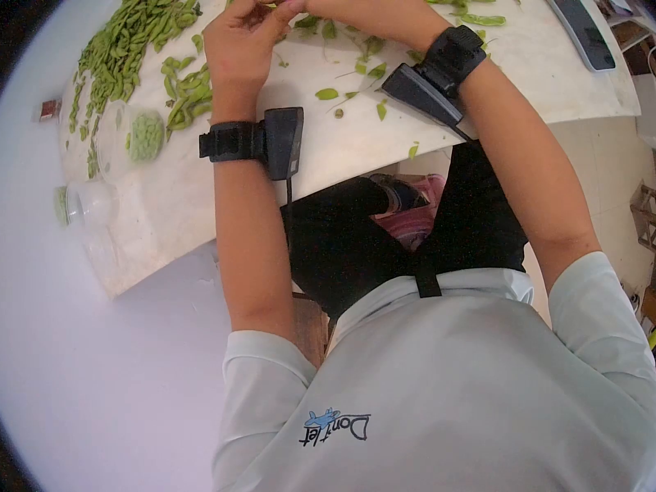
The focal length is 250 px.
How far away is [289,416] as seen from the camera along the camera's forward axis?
0.19m

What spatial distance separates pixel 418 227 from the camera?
522 millimetres

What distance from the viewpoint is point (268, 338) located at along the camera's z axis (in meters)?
0.25

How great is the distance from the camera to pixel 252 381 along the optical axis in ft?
0.68

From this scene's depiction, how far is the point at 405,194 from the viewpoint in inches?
25.21

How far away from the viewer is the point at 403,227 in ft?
1.72

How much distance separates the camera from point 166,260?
365 millimetres

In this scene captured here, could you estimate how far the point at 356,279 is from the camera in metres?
0.46

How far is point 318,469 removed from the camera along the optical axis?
14.1 cm
